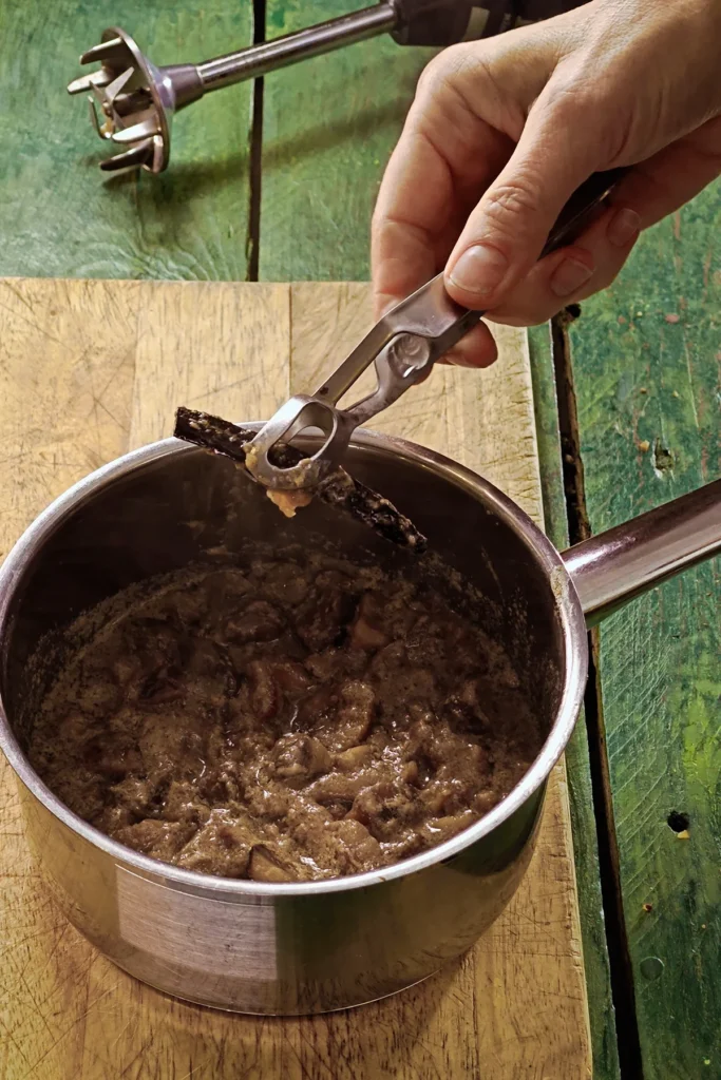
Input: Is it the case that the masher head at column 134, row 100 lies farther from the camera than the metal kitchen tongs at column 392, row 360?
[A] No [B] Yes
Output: B
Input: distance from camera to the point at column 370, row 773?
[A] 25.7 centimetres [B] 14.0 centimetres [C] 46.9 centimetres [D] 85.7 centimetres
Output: C
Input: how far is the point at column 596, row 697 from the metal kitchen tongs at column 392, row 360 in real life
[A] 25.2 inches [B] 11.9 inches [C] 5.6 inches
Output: C
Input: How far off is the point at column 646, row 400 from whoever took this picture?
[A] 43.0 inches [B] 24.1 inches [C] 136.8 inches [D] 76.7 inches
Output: B
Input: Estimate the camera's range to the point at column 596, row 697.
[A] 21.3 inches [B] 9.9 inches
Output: A
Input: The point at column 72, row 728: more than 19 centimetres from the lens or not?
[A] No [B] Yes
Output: B
